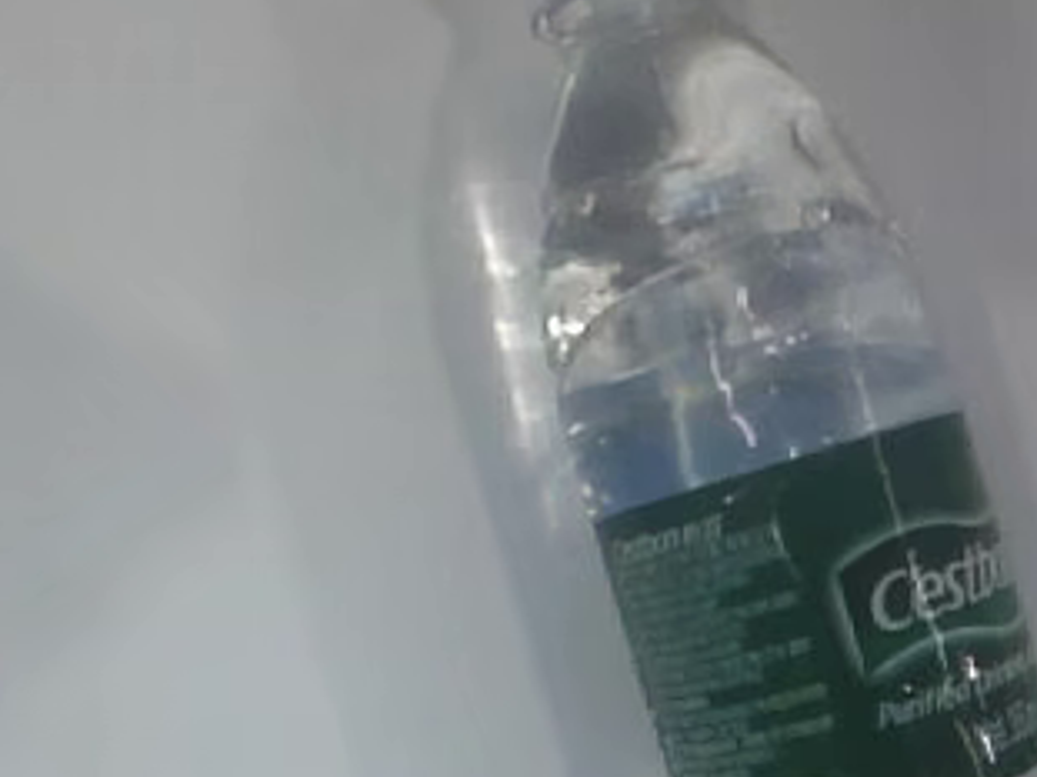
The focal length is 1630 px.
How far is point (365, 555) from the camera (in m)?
0.279
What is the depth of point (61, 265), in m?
0.274
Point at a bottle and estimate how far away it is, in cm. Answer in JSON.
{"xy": [785, 498], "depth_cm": 22.8}
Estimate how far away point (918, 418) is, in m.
0.234
